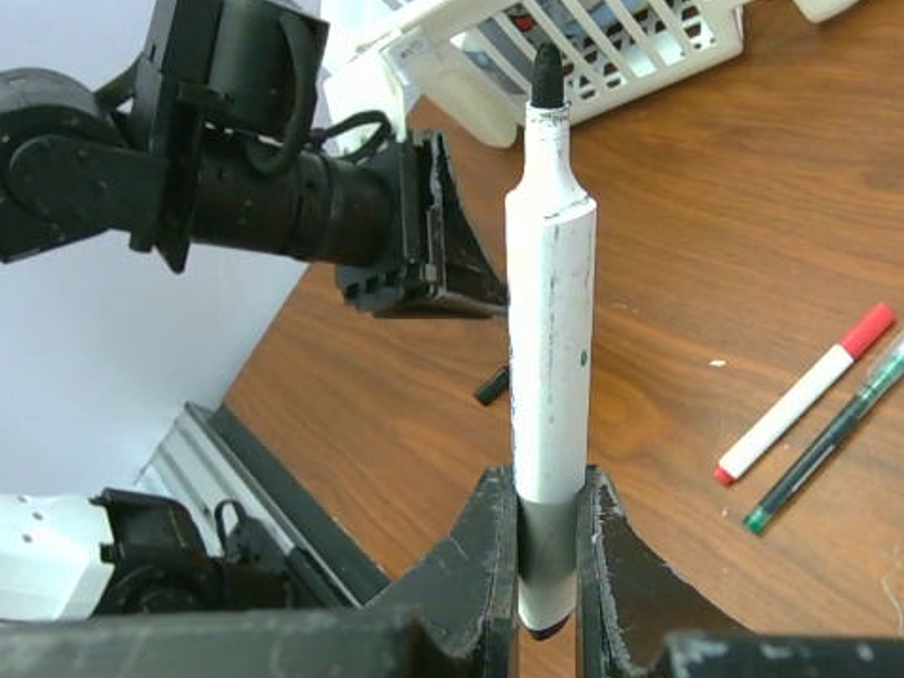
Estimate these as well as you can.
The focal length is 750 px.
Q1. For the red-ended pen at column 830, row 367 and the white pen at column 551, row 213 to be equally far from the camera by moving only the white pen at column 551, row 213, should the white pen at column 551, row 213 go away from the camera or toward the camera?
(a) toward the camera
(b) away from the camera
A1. (b)

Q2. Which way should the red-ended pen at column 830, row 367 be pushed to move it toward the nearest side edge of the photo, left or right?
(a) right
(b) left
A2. (a)

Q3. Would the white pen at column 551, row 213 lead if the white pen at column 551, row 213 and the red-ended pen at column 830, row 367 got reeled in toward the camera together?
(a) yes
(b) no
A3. (a)

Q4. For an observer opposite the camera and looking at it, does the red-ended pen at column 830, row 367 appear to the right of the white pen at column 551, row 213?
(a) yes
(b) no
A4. (b)

